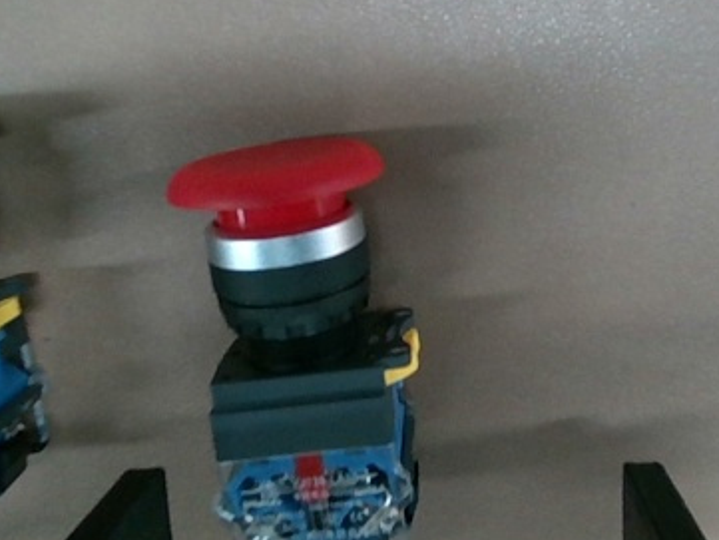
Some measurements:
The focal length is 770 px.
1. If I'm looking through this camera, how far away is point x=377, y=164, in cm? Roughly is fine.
Estimated at 15 centimeters.
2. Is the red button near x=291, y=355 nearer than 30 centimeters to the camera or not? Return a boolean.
True
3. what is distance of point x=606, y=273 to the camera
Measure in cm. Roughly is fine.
It's roughly 16 centimeters from the lens.
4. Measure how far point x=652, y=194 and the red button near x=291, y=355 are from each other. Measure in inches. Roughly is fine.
Looks like 3 inches.
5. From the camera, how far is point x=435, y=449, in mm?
180 millimeters, roughly.
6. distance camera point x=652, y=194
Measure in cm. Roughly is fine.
The depth is 16 centimeters.
